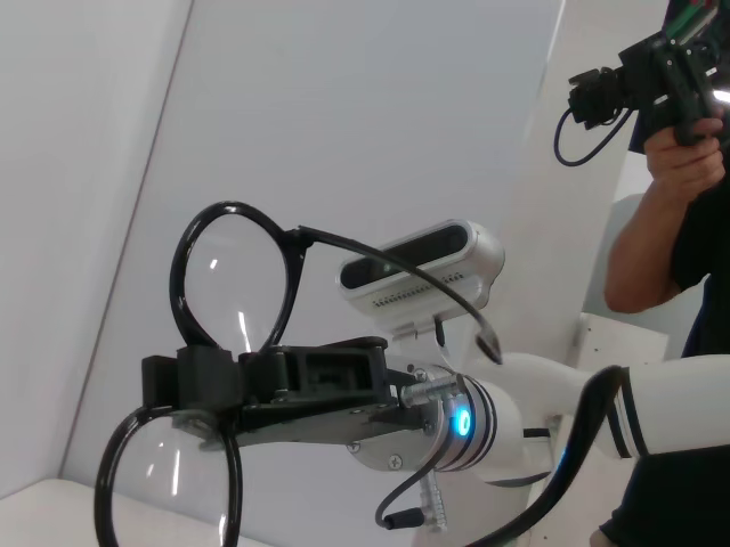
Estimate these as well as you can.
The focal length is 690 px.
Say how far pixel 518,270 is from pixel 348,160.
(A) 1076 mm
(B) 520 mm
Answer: A
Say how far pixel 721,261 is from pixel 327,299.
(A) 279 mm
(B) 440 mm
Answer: B
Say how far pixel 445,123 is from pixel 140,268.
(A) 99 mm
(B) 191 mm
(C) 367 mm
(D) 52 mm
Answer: C
